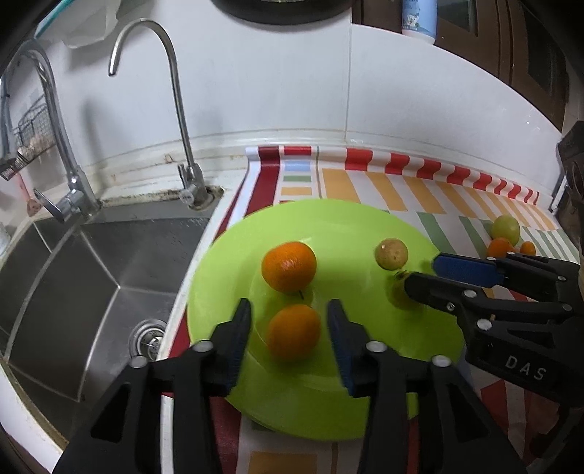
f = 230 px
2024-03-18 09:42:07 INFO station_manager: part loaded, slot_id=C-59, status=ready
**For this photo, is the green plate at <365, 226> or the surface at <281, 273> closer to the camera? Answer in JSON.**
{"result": "surface at <281, 273>"}

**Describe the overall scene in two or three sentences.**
A black gripper reaches over a large round green dish holding a few pieces of fruit, some of them orange in colour. The dish sits on a colourful striped surface next to a sink with a tall curved faucet. More small fruits lie on the surface at the right, in front of a white wall.

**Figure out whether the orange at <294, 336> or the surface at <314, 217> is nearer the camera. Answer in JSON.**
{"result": "orange at <294, 336>"}

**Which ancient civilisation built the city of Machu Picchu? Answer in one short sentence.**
The Inca built Machu Picchu.

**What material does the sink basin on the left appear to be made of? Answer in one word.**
Metal

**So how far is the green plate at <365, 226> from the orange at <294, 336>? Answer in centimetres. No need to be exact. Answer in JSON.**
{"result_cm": 14}

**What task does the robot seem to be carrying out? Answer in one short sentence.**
It seems to be picking up or placing fruit in a green dish.

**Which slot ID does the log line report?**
Slot C-59

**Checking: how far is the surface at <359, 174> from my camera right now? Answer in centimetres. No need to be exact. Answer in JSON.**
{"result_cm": 33}

